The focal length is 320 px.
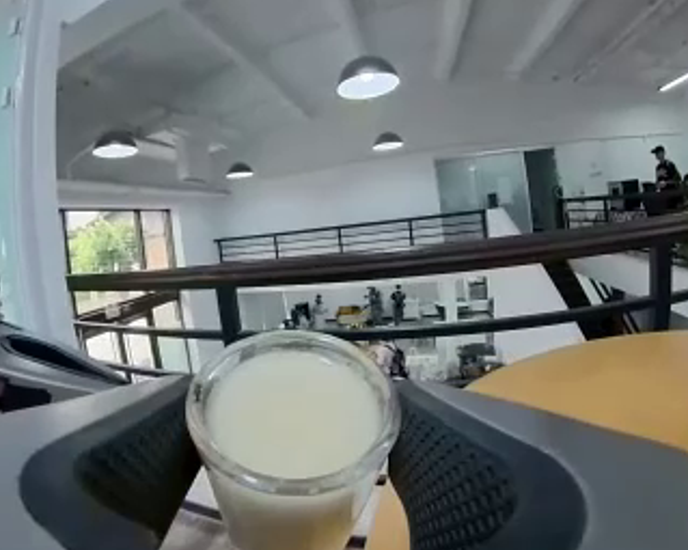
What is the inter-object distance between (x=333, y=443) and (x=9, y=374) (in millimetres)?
170

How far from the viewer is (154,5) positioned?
3.122 feet

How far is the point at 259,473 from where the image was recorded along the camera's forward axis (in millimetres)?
70

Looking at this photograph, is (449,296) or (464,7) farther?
(449,296)

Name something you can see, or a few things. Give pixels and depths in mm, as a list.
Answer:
- cup (292, 445): 75 mm

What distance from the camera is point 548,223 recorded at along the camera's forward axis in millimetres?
5864

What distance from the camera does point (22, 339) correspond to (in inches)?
5.93

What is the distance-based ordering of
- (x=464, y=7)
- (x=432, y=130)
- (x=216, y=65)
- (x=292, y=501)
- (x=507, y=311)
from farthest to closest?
(x=432, y=130) > (x=507, y=311) > (x=216, y=65) > (x=464, y=7) > (x=292, y=501)

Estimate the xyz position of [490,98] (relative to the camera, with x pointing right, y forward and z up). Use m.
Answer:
(2.820, 5.349, 3.191)

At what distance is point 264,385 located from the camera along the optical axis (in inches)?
3.35

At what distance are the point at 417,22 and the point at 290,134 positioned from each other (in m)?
3.080

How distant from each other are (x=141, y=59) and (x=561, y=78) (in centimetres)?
710.6

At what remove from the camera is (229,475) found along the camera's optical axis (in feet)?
0.233

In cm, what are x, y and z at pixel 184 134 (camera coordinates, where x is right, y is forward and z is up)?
(-218.9, 388.2, 191.7)

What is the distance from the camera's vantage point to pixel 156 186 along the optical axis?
16.058ft

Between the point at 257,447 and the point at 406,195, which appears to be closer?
the point at 257,447

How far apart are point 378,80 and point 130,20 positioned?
5.904 feet

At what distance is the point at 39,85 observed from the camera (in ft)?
2.681
